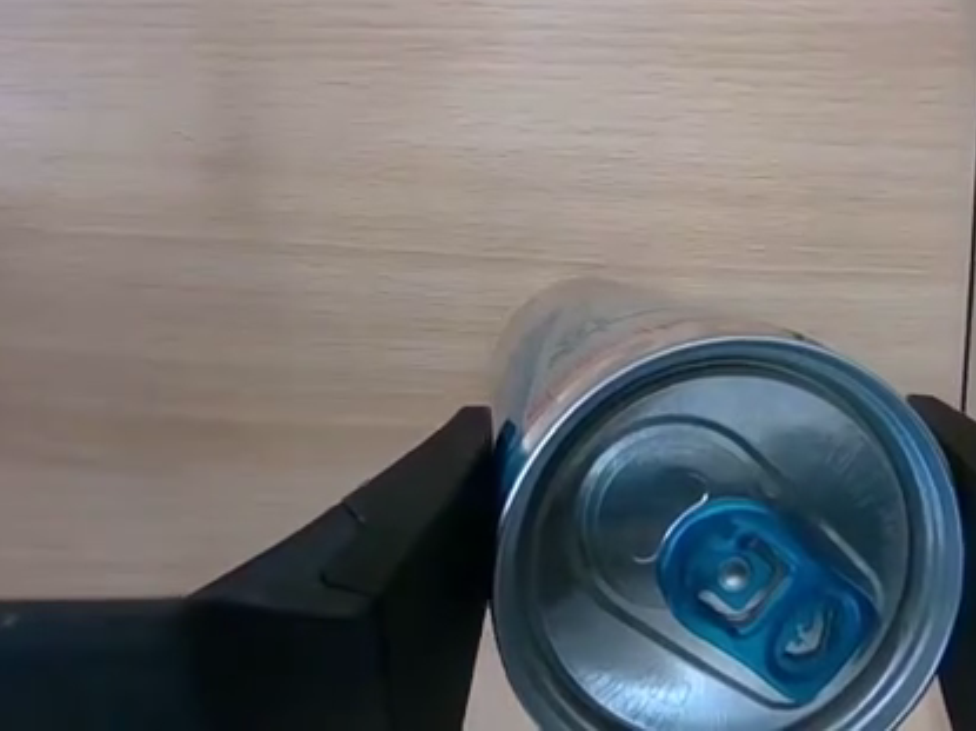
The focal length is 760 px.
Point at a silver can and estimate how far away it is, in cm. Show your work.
Position in the image: (727, 558)
Endpoints: (504, 505), (953, 505)
Span in the image = 953 - 504 = 449 px
Actual span ≈ 4.6 cm
Depth = focal length · actual span / span in the image = 760 · 4.6 / 449 = 7.8 cm
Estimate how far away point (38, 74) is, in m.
0.182
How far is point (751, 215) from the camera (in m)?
0.208
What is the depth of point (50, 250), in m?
0.187
